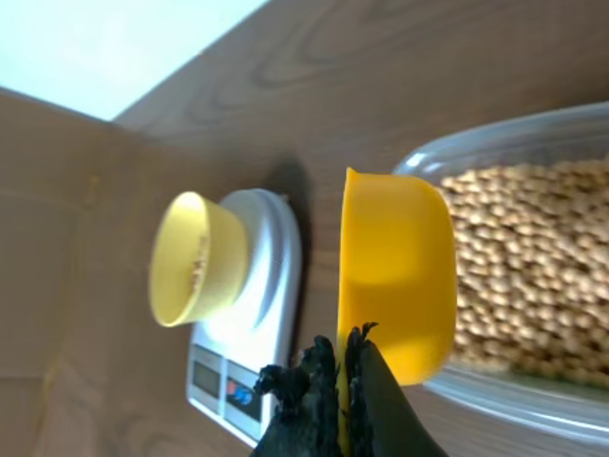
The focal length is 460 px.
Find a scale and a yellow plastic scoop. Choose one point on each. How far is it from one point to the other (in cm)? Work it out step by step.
Scale: pixel (242, 339), depth ≈ 41.1 cm
Yellow plastic scoop: pixel (396, 284), depth ≈ 11.9 cm
Difference across the image ≈ 13.2 cm
Depth difference = 41.1 − 11.9 = 29.2 cm
Total distance = √(difference across the image² + depth difference²) = √(13.2² + 29.2²) = 32.0 cm
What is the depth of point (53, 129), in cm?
104.3
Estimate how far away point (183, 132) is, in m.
0.703
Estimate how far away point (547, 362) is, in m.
0.190
